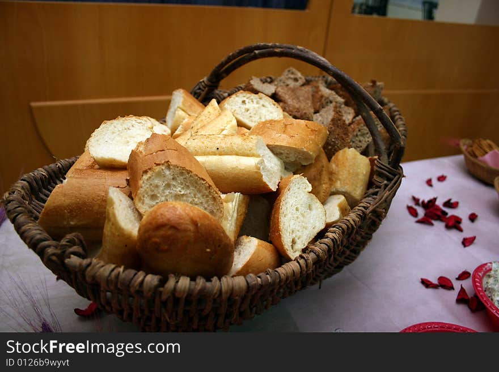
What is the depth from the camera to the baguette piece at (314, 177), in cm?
51.2
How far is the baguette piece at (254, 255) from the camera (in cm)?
40.6
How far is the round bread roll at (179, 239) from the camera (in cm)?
35.9
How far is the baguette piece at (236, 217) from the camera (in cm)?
42.0
